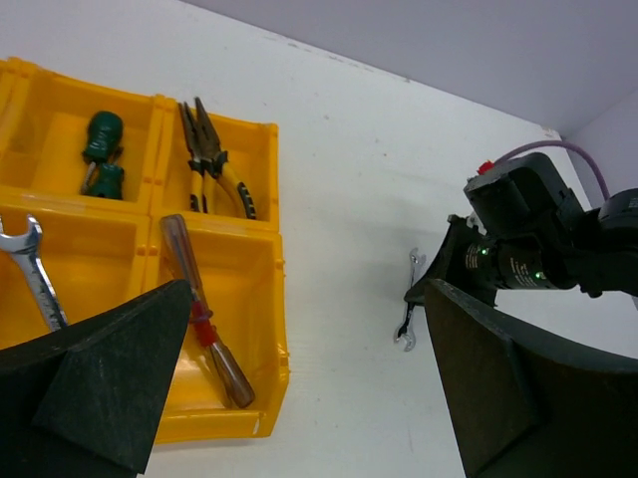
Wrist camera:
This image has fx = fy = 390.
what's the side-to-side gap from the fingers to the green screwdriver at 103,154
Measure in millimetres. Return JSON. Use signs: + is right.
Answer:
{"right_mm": -216}
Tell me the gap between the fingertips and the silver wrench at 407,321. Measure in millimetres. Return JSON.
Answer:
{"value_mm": 368}
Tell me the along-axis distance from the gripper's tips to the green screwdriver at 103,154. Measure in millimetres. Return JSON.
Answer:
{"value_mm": 237}
